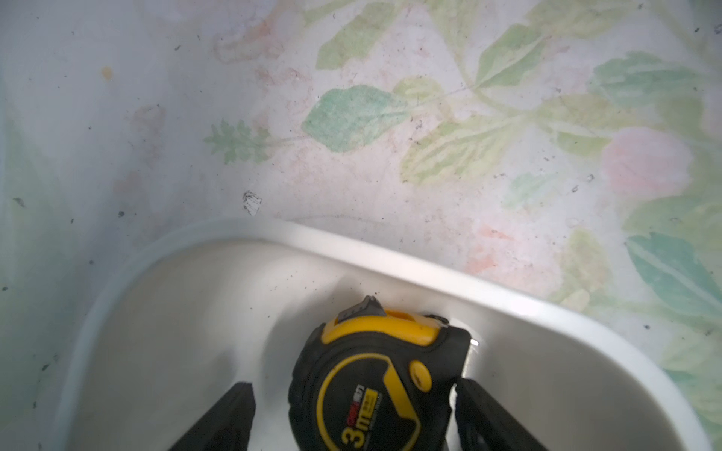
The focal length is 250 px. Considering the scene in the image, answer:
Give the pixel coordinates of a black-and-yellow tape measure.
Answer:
(374, 382)

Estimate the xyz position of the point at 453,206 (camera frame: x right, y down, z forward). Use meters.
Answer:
(0.048, -0.016, 0.120)

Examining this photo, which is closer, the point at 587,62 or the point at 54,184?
the point at 587,62

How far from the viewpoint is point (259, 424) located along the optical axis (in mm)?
126

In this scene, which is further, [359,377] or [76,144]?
[76,144]

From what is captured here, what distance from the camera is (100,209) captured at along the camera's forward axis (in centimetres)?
13.4

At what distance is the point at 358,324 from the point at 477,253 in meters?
0.07

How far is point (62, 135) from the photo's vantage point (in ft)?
0.45

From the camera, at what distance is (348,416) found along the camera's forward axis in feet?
0.28

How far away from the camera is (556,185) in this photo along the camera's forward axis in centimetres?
11.6

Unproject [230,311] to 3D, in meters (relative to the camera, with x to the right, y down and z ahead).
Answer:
(-0.062, 0.033, 0.128)

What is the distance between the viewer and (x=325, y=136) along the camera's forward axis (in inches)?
4.95

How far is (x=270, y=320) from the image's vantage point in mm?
127

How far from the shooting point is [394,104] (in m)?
0.12

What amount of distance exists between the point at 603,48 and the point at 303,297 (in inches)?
6.93

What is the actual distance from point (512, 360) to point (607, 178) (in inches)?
3.50

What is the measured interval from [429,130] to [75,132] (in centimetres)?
18.6
